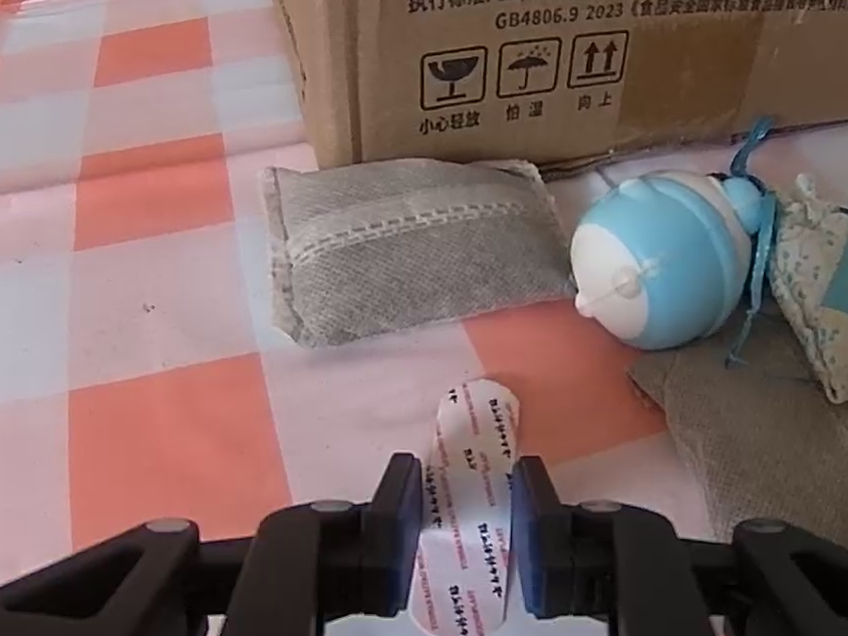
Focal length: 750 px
Would a block dropped immediately to the image-right of the white printed strip crowd the space between the white printed strip and the blue round toy? Answer: yes
If the photo were rotated 90 degrees counterclockwise, would the blue round toy appear above or below the grey pouch? Answer: above
